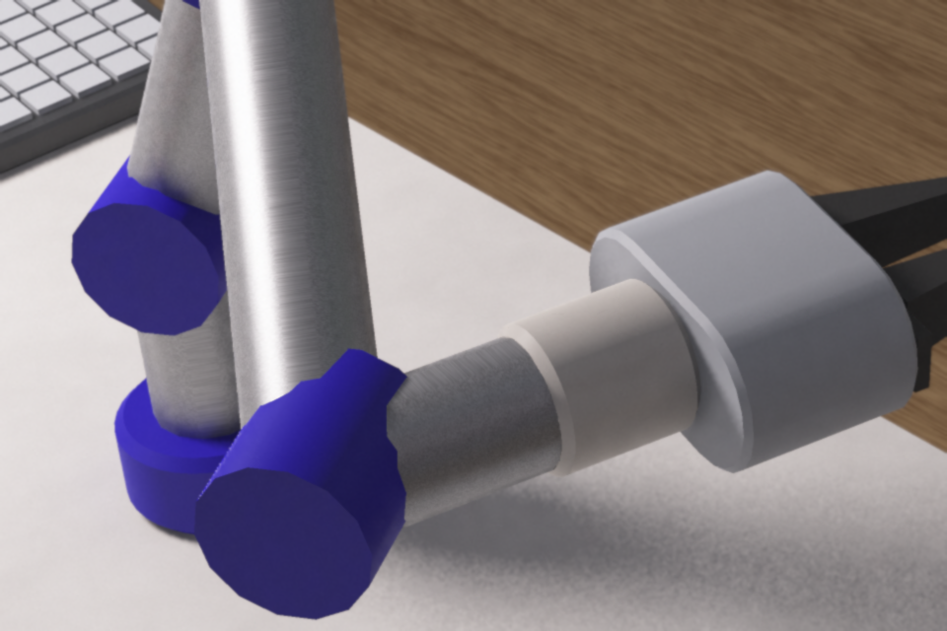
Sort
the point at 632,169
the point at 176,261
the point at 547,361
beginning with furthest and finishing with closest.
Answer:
the point at 632,169 > the point at 176,261 > the point at 547,361

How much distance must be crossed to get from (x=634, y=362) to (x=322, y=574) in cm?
11.5

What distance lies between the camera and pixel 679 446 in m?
1.479

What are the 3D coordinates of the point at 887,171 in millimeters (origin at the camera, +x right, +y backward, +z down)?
(330, -3256, -115)

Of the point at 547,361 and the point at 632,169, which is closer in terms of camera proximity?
the point at 547,361

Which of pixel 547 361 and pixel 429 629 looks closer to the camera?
pixel 547 361

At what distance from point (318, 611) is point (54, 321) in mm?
426

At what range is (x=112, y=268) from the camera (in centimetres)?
141.1

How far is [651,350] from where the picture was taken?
3.995ft

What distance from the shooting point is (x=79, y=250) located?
4.631 ft

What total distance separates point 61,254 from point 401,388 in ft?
1.488

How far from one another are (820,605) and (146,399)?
0.858 feet

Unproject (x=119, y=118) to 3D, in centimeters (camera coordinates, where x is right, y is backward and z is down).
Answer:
(-14.8, -170.5, -8.2)

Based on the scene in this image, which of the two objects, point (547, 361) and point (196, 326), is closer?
point (547, 361)

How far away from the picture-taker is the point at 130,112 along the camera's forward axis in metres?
1.707

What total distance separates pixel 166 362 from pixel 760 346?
0.987 ft

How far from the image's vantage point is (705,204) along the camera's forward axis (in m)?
1.259

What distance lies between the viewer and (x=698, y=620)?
139.6 cm

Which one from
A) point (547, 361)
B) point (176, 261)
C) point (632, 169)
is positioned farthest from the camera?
point (632, 169)

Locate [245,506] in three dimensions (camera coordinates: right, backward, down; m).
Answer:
(-0.066, -1.176, 0.055)

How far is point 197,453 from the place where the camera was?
4.758 feet

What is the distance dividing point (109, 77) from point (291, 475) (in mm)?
577

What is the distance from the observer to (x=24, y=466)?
4.972ft
